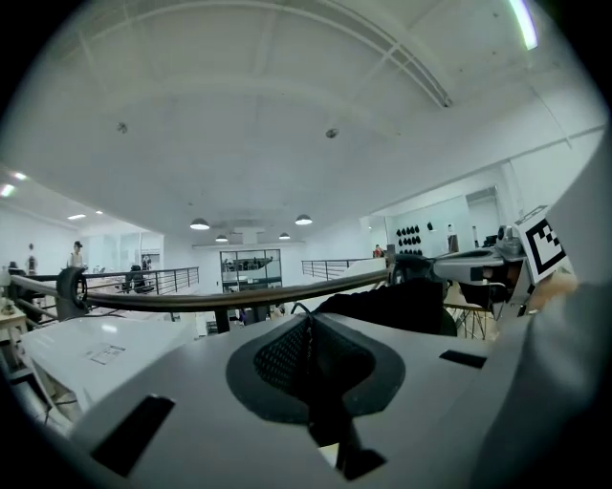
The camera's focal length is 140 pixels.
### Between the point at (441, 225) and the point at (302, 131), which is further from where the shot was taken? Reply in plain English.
The point at (441, 225) is the more distant one.

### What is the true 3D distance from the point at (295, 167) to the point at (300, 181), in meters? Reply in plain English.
Somewhere around 0.59 m.

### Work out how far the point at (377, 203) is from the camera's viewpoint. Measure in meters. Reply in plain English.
3.21 m.

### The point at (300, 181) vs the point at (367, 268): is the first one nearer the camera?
no

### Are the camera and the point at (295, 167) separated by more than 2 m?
yes

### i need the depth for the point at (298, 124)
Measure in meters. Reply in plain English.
Close to 2.13 m.

